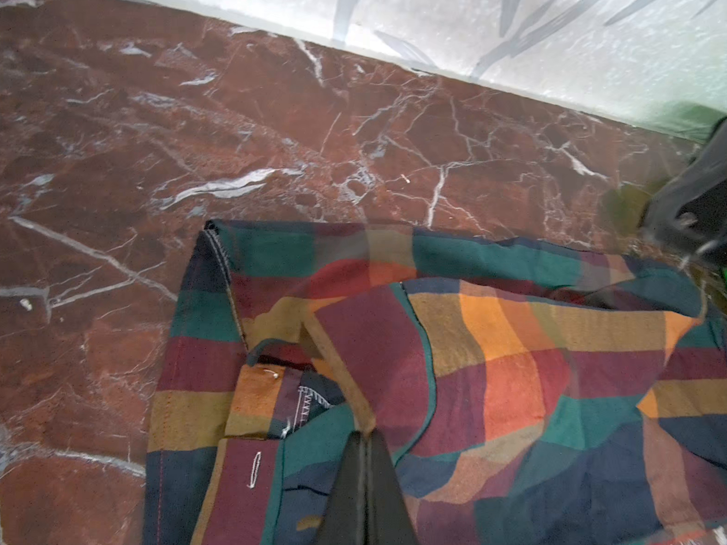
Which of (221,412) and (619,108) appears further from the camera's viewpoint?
(619,108)

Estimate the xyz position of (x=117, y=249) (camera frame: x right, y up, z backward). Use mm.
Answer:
(-188, 17, -242)

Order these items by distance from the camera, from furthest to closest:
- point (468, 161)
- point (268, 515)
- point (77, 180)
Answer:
point (468, 161), point (77, 180), point (268, 515)

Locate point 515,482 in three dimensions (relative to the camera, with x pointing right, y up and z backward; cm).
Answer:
(12.5, -16.0, -25.2)

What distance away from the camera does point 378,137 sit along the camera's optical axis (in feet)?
1.140

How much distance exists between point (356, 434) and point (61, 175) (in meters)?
0.301

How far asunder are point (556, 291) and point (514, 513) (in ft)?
0.644

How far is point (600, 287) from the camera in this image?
34.2cm

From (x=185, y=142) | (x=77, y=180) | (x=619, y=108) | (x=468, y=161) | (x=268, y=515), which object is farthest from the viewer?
(x=619, y=108)

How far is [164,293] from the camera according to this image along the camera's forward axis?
0.243 m

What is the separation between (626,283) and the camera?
352mm

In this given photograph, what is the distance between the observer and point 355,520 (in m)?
0.063

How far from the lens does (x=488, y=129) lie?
40.4cm

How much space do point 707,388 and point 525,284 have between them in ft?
0.883

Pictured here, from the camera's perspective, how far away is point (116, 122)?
269mm

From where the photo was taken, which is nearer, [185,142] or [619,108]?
[185,142]

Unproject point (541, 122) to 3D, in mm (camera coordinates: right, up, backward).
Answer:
(256, 201, -441)

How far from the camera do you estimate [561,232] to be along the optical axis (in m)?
0.386

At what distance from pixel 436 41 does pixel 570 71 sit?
0.725 ft

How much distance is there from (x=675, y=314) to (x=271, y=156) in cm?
45.7

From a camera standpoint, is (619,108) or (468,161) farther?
(619,108)

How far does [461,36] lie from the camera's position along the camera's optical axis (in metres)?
0.404

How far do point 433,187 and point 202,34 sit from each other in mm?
282
